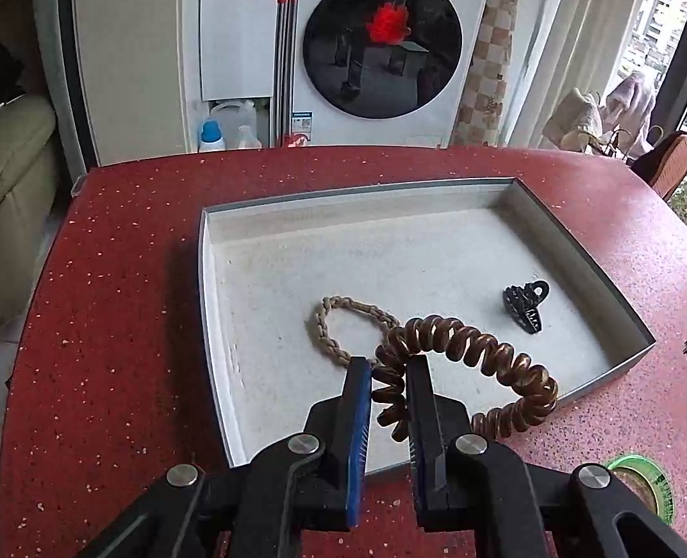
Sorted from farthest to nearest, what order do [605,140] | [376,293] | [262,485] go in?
[605,140]
[376,293]
[262,485]

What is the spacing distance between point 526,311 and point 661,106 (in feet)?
3.676

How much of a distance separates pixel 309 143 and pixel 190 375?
1.140m

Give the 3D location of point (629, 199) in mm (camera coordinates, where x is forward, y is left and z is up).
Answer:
(428, -386, 107)

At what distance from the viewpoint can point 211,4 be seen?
2.878 feet

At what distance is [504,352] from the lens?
0.330ft

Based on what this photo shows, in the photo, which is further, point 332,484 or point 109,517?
point 109,517

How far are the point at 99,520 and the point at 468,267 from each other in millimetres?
318

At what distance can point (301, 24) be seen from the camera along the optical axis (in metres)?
0.946

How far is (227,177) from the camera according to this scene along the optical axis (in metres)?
0.376

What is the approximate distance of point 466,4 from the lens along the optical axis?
0.957m

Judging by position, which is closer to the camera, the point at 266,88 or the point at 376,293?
the point at 376,293

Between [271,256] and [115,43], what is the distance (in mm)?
760

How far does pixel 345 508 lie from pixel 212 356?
0.155 metres

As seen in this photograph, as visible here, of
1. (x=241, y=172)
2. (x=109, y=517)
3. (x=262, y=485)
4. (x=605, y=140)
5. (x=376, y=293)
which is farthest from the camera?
(x=605, y=140)

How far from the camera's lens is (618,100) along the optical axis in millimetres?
698

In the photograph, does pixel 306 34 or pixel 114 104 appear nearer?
pixel 114 104

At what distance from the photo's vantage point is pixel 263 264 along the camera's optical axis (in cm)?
29.4

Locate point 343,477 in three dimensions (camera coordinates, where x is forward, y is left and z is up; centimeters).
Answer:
(7.4, 0.1, -4.1)

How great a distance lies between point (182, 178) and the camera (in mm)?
372

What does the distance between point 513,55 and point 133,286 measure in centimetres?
148.9

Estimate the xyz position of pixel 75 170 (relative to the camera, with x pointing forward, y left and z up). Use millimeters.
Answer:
(864, 737, 281)

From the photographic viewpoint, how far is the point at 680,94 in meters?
0.745
